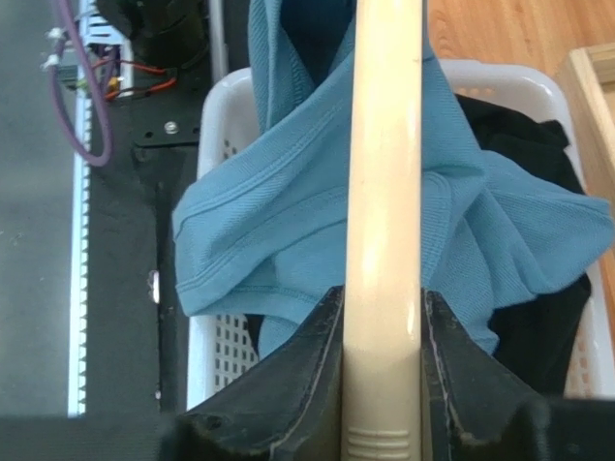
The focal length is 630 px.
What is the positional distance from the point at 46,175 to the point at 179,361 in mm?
198

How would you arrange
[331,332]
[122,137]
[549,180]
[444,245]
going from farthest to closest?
[122,137], [549,180], [444,245], [331,332]

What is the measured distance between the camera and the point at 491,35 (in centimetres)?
58.5

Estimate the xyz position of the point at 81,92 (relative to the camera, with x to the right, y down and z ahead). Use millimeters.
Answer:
(-196, -122, 575)

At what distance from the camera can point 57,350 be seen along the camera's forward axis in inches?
19.90

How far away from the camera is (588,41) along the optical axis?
580 mm

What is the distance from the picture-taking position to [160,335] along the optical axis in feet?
1.66

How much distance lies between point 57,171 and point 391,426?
50.8cm

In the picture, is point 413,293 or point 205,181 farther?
point 205,181

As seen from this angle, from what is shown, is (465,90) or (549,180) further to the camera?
(465,90)

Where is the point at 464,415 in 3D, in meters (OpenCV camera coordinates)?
(0.019, 0.022, 0.073)

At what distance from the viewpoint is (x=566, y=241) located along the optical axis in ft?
1.17

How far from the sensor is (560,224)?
1.182ft

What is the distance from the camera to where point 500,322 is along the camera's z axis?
1.159ft

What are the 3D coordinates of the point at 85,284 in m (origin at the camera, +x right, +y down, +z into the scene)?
(-0.174, 0.043, 0.521)

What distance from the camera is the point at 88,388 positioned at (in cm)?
49.4

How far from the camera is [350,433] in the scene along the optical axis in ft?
0.35

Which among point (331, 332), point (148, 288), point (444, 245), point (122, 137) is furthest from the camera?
point (122, 137)

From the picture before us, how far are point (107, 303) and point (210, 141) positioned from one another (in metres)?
0.17

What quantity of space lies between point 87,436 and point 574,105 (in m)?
0.57

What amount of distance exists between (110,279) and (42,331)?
6.4 centimetres

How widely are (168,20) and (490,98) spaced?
0.809 feet

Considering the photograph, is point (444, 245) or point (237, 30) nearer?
point (444, 245)
